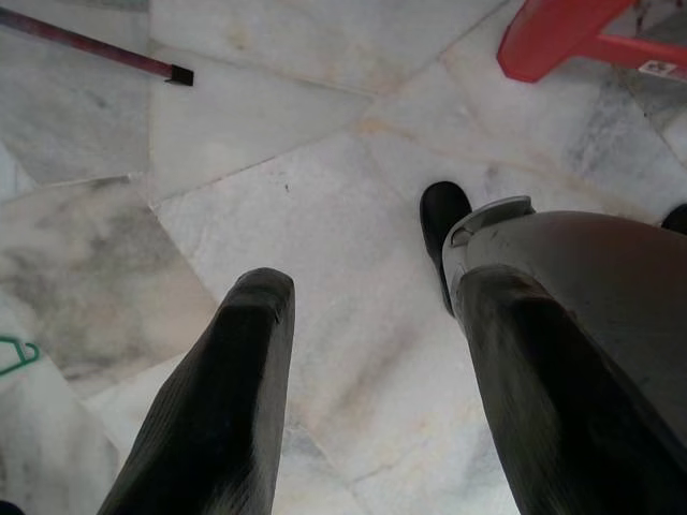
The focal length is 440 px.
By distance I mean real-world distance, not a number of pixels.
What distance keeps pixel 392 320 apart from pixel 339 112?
0.305 meters

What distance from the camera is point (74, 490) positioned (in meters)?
0.759

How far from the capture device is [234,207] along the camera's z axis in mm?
641

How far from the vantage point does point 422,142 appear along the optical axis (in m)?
0.604

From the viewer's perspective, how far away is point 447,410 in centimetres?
64.5

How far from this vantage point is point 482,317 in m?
0.088

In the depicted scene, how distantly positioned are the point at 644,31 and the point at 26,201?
921mm

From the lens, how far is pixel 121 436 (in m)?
0.722

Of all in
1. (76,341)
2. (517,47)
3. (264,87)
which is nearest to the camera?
(517,47)

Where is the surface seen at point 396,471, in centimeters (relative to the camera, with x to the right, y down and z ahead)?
(7.4, 32.6, 66.8)

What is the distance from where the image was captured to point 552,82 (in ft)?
1.893

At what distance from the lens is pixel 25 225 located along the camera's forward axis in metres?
0.694

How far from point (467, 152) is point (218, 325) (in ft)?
1.908

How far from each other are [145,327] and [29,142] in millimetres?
338

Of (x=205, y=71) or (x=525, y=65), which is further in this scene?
(x=205, y=71)

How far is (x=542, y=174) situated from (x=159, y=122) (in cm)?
55.0

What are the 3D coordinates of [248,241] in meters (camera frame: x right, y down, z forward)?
(-0.147, -0.025, 0.646)

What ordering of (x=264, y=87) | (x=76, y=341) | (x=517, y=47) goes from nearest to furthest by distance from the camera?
(x=517, y=47)
(x=264, y=87)
(x=76, y=341)

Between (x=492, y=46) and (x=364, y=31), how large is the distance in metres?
0.172

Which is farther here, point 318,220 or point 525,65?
point 318,220

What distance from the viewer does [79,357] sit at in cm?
71.3

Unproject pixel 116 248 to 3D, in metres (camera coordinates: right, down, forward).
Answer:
(-0.359, -0.016, 0.674)
